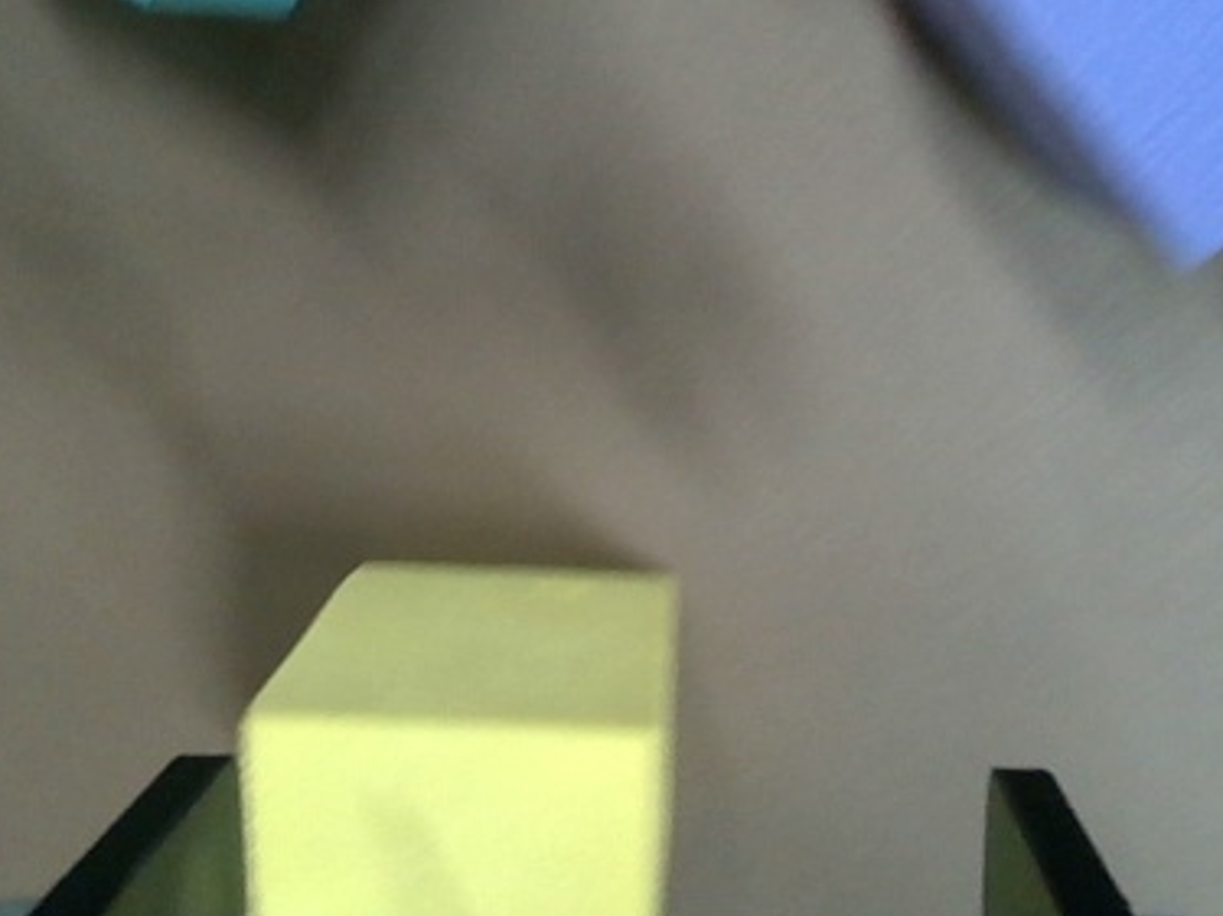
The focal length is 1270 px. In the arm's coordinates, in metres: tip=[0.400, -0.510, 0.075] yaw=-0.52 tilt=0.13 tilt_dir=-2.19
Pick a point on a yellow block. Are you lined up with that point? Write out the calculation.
Yellow block: pixel (458, 748)
Spot straight below the gripper: (633, 694)
Offset right in the image ≈ -0.026 m
Offset up in the image ≈ -0.002 m
Image right, in the arm's axes = (cos(yaw), sin(yaw)) = (cos(-0.52), sin(-0.52)) = (0.868, -0.497)
Image up, in the arm's axes = (-sin(yaw), cos(yaw)) = (0.497, 0.868)
Move = offset right · image right + offset up · image up = -0.026 · (0.868, -0.497) + (-0.002) · (0.497, 0.868) = (-0.024, 0.011) m
Goal = tip + move = (0.400, -0.510) + (-0.024, 0.011) = (0.376, -0.499) m
Distance to move = √((-0.024)² + 0.011²) = 0.026 m
Lined up (within 0.02 m)? 0.026 ≥ 0.02, so no
